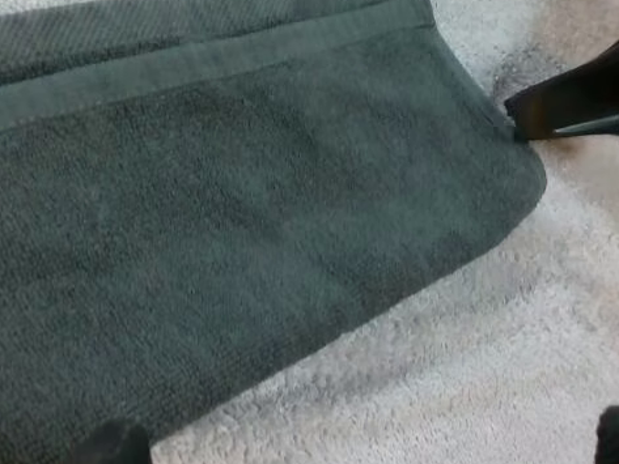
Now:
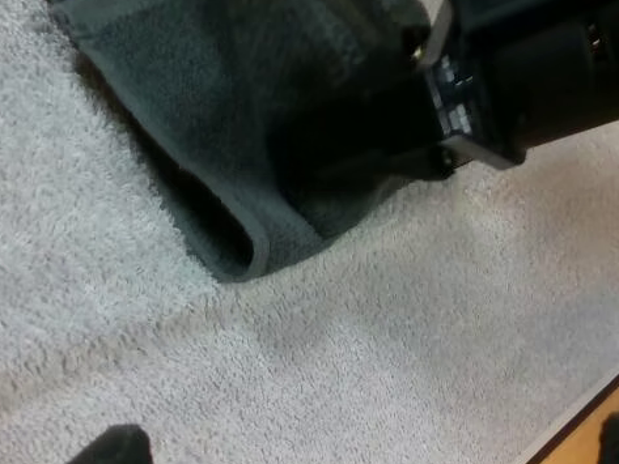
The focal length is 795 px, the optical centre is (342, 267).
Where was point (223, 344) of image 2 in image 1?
[375, 458]
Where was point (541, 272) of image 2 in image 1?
out of view
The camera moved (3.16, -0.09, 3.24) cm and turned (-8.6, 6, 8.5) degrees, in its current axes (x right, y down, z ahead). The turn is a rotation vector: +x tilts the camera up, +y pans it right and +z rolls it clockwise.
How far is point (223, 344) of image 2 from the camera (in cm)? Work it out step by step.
In image 1: (375, 458)
Lens distortion: small
With the camera's turn undone = (375, 458) rotated by (8.6, -6, -8.5) degrees = (311, 335)
Disparity in x = 311 - 223 = 88 px
Pixels from centre = 311 - 342 = -31 px
Depth = (focal length * move right - pixels from centre * move ahead) / disparity = (795 * 3.16 - (-31) * 3.24) / 88 = (2512.2 - (-100.44)) / 88 = 2612.64 / 88 = 29.7 cm
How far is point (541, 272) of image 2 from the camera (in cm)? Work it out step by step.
In image 1: out of view, so can't triangulate
Depth: about 44.5 cm
